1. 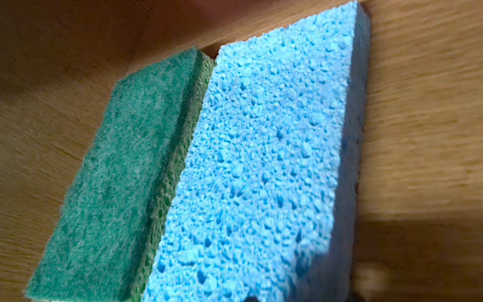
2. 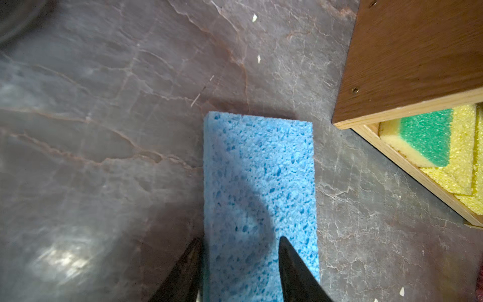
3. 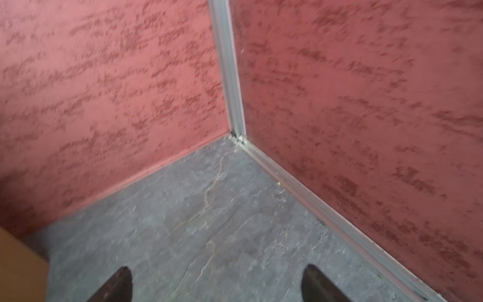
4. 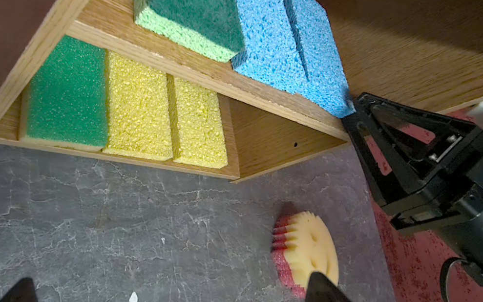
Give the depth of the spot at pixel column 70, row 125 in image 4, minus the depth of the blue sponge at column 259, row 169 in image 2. 15.1cm.
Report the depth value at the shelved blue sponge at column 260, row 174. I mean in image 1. 13.0cm.
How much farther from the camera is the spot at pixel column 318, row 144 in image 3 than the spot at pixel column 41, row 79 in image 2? 33.8cm.
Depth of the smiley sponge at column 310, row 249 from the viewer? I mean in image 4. 49.0cm.
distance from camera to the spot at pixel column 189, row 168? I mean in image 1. 15.8cm.
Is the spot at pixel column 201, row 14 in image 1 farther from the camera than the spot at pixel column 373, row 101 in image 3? Nope.
